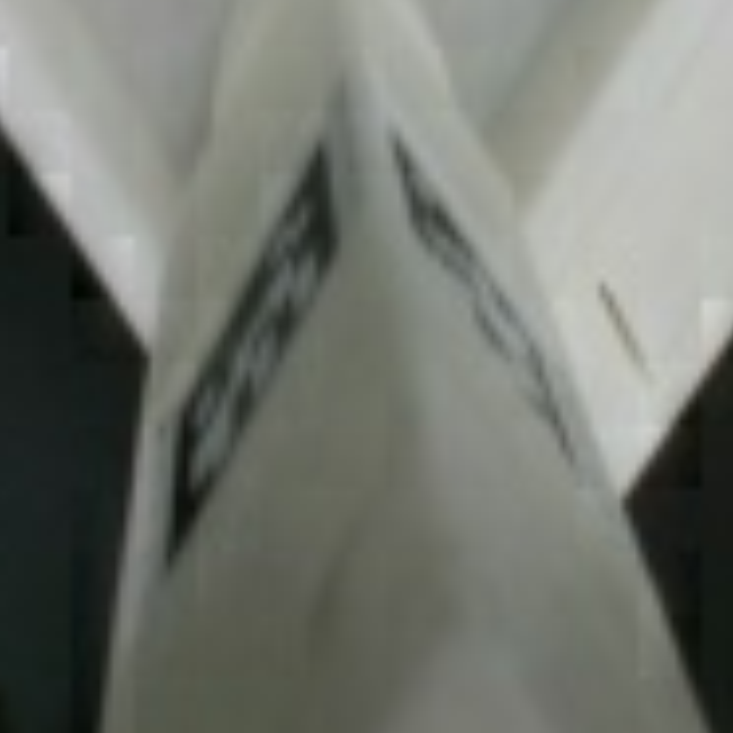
1. I'd like the distance from the camera to the spot at pixel (602, 413). Measure in inches.
6.7 in
2. distance from camera to the spot at pixel (19, 216)? Measure in inches.
7.3 in
3. Between the spot at pixel (27, 642) and the spot at pixel (650, 248), which is at greater depth?
The spot at pixel (27, 642)
4. What distance is the spot at pixel (3, 618) from the camera at? Measure in inches.
7.9 in
5. The spot at pixel (705, 185) is how far from the camera? Measure in inches.
6.5 in
6. From the camera, how far is the spot at pixel (555, 106)? Measure in inches.
6.6 in
